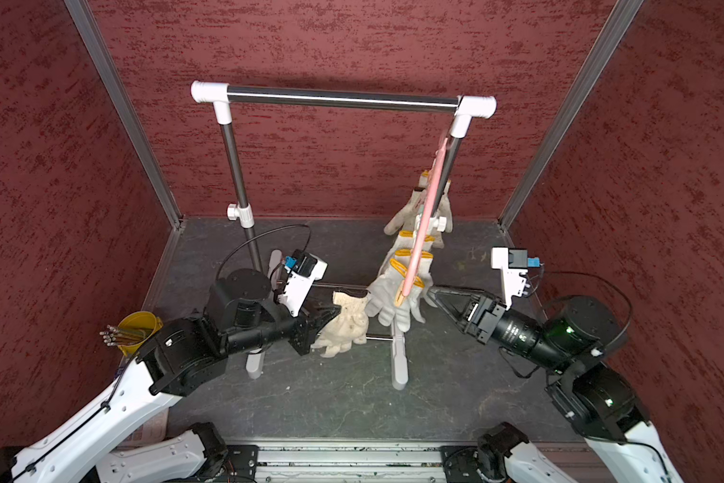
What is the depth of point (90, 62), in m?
0.820
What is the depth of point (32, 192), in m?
0.654
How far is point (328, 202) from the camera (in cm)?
119.8
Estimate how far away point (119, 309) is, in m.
0.943
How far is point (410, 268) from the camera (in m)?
0.488
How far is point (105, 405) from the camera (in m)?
0.399
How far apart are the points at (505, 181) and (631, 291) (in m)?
0.507
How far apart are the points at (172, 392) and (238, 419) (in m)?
0.468
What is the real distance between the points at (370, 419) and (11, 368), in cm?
72.2
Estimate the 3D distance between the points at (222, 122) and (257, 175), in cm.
57.7
